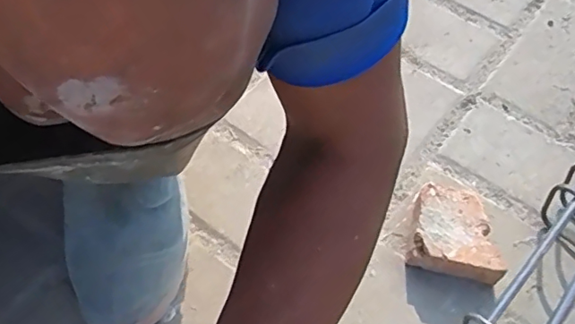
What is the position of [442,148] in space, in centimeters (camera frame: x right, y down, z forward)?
(17.0, -1.5, 58.6)

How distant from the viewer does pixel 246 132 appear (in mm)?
602

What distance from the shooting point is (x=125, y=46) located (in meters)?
0.147

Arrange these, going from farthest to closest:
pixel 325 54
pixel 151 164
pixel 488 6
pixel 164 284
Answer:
1. pixel 488 6
2. pixel 164 284
3. pixel 151 164
4. pixel 325 54

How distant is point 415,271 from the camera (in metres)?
0.512

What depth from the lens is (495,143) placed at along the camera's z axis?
22.86 inches

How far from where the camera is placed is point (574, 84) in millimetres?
622

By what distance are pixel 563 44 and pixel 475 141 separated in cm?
19.0

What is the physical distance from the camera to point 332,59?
0.847 ft

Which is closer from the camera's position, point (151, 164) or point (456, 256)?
point (151, 164)

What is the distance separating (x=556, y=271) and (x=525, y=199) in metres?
0.076

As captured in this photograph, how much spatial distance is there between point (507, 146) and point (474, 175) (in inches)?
2.06

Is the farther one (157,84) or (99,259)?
(99,259)

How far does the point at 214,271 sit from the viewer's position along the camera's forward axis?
0.523 m

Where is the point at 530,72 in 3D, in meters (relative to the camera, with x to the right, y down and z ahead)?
(0.288, -0.106, 0.635)

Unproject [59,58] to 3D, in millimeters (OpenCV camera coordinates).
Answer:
(-63, -28, 147)

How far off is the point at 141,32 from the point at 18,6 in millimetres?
30

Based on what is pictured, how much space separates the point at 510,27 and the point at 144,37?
2.046ft

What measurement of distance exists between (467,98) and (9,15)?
0.552 meters

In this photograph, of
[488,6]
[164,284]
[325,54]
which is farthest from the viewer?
[488,6]

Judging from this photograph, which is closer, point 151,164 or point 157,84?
point 157,84

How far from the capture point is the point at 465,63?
644 millimetres

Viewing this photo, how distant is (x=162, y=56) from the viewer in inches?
5.99
